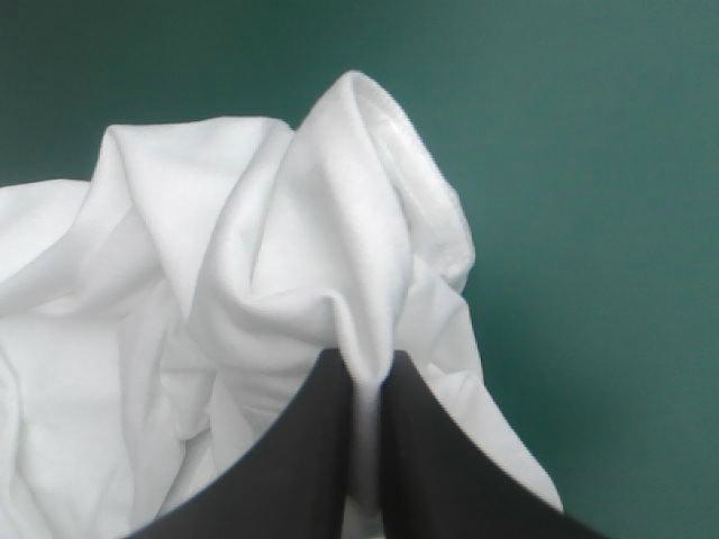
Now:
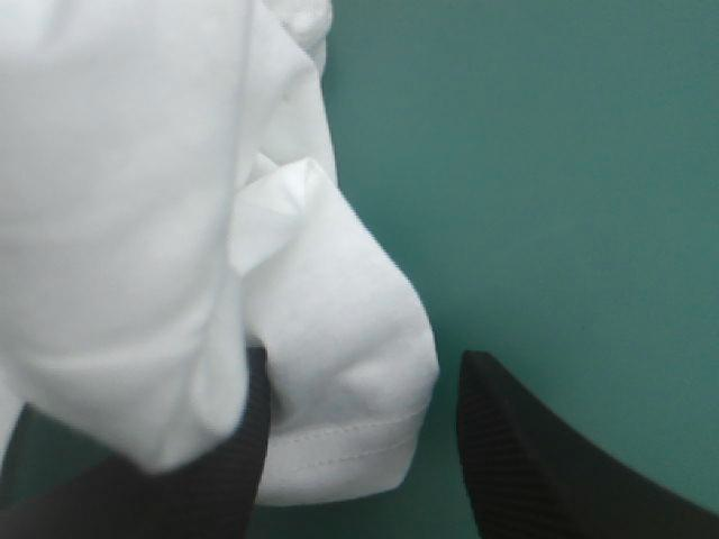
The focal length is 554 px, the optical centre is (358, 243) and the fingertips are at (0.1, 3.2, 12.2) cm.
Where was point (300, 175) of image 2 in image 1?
[461, 382]
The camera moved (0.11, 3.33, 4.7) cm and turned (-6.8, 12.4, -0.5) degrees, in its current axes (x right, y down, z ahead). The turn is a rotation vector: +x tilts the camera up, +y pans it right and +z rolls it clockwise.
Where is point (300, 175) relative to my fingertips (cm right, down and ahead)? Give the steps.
Same point in image 1: (461, 382)
Lens distortion: small
Without the rotation = (461, 382) rotated by (6.8, -12.4, 0.5) degrees = (338, 312)
Parallax in y = 312 − 175 = 137 px
Pixels from centre = 312 − 243 = 69 px
Depth = (focal length × move down − pixels from centre × move ahead) / parallax = (554 × 3.33 − 69 × 4.7) / 137 = (1844.82 − 324.3) / 137 = 1520.52 / 137 = 11.1 cm
Right of the camera = (x − centre x) × depth / focal length = (300 − 358) × 11.1 / 554 = -1.2 cm
Down from the camera = (y − centre y) × depth / focal length = (175 − 243) × 11.1 / 554 = -1.4 cm
Offset = (right, down, depth) − fingertips = (-1.2, -1.4, 11.1) − (0.1, 3.2, 12.2) = (-1.3, -4.6, -1.1) cm
Would the fingertips close on that exact spot? no
